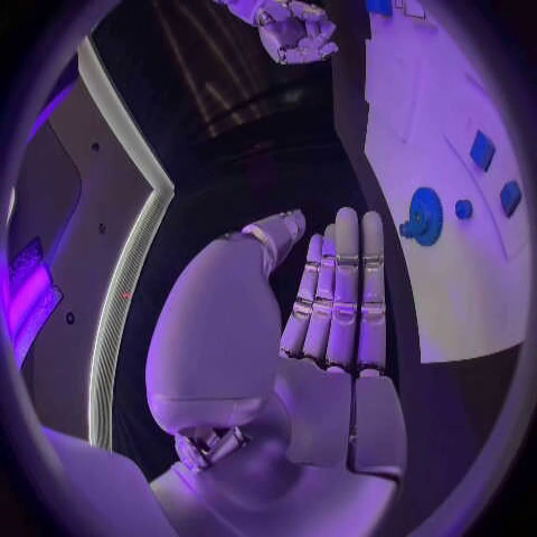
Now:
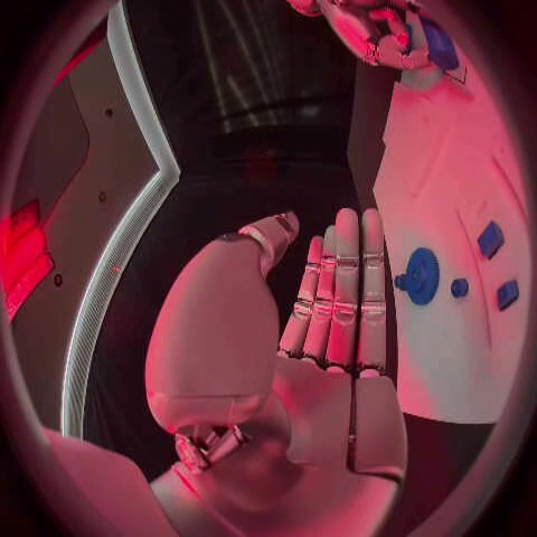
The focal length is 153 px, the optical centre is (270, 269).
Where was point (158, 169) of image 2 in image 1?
[152, 188]
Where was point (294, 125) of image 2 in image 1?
[279, 114]
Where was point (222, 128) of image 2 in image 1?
[207, 134]
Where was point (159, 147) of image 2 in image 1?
[150, 167]
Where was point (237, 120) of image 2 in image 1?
[221, 122]
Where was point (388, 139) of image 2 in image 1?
[370, 96]
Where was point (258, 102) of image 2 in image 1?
[239, 100]
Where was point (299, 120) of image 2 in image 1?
[282, 107]
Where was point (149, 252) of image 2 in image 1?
[155, 270]
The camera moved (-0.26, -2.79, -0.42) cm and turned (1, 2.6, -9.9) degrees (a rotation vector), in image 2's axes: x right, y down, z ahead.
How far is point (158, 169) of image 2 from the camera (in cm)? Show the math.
In image 1: (152, 188)
Lens distortion: too large to triangulate
Depth by eye ≈ 112.1 cm
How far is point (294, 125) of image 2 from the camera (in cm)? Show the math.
In image 1: (279, 114)
Lens distortion: too large to triangulate
Depth by eye ≈ 83.5 cm
